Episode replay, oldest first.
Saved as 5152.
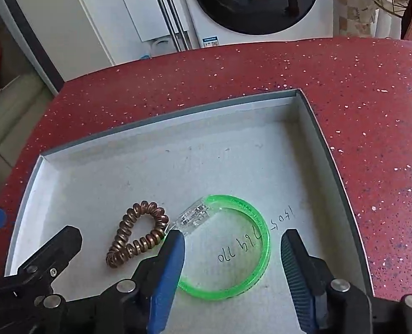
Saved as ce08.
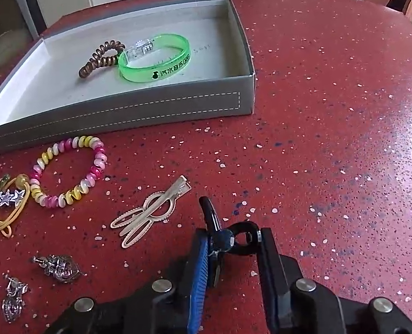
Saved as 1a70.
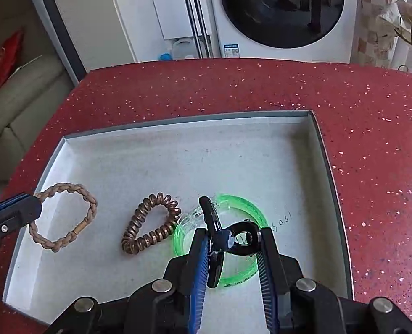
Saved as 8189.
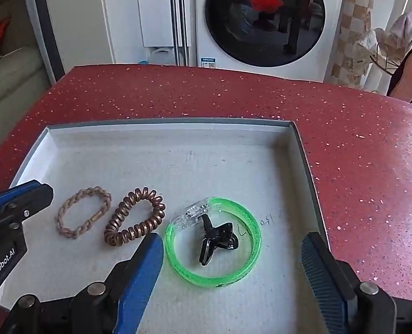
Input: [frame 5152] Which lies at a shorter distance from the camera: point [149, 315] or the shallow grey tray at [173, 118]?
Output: point [149, 315]
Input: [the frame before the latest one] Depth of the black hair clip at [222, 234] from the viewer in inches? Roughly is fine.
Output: 5 in
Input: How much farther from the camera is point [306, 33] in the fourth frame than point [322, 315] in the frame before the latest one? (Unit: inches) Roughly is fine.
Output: 34 in
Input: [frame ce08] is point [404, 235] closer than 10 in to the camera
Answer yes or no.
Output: yes
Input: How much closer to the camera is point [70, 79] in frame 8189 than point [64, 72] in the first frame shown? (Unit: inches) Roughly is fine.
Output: 18 in
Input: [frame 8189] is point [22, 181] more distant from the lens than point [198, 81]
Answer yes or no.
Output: no
